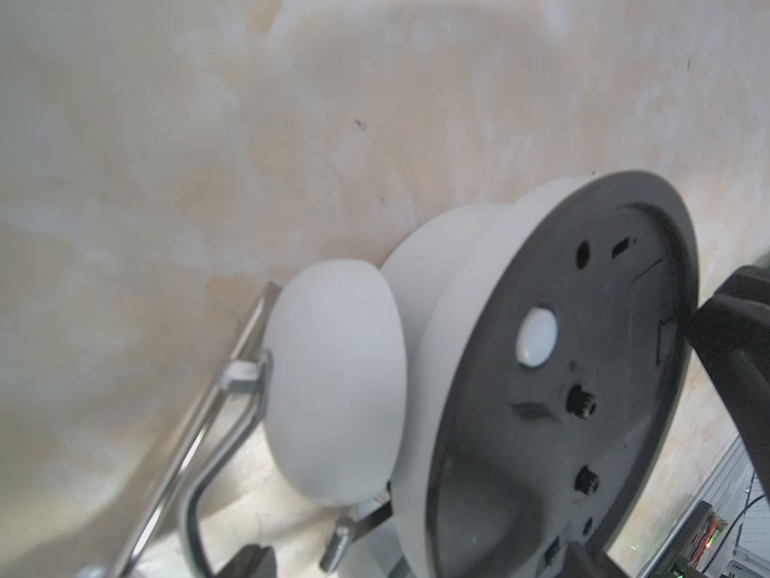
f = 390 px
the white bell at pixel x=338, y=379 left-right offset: Left by 1.2 cm
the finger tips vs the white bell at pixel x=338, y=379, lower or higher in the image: Lower
